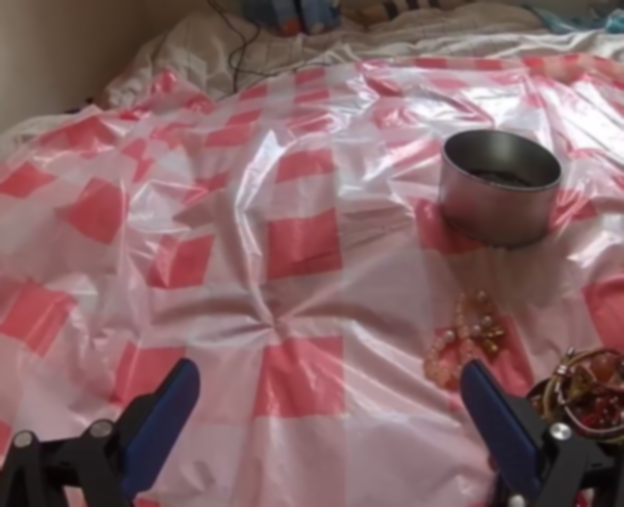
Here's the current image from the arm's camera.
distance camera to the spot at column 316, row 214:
10.2in.
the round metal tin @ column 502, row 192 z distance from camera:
7.1in.
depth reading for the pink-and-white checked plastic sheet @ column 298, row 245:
9.6in.
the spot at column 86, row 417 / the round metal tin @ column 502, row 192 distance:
12.2in.
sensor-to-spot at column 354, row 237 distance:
9.3in.
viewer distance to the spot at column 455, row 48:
21.2in.
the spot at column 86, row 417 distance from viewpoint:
6.0in.
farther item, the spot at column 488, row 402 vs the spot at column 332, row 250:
The spot at column 332, row 250.
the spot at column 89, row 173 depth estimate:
10.0in.
